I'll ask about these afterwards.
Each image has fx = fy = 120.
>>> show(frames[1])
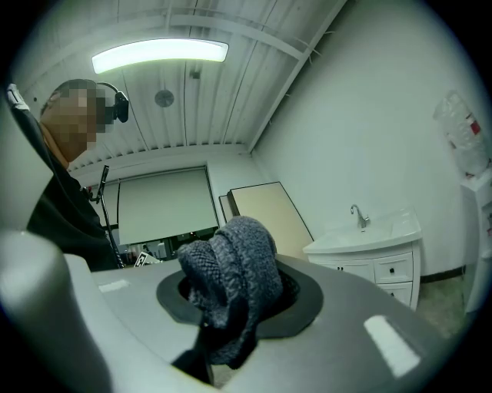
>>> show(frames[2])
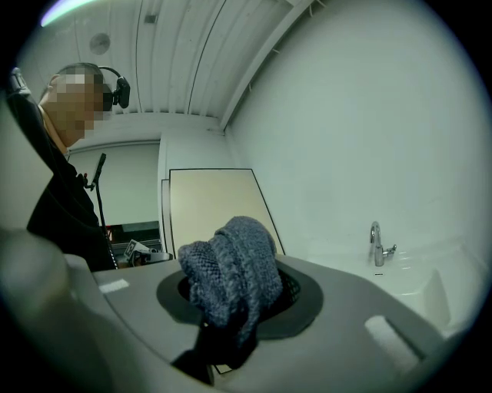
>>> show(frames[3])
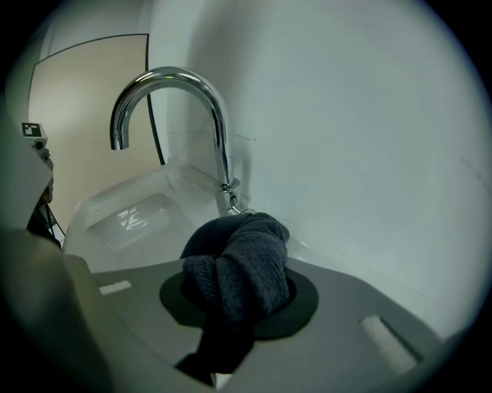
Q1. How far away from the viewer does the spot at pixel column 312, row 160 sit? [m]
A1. 0.14 m

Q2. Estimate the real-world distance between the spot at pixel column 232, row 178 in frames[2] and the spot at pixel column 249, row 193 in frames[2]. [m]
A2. 0.24 m

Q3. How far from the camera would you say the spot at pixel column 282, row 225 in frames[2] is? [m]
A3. 1.08 m

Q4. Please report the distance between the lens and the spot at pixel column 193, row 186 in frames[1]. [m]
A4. 2.14 m

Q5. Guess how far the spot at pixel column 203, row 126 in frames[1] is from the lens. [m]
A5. 1.79 m

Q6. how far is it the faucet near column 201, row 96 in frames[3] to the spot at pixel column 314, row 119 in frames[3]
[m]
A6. 0.13 m

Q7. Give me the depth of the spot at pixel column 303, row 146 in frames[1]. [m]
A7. 1.47 m

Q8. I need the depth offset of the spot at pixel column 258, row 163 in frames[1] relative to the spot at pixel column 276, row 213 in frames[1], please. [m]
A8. 0.84 m

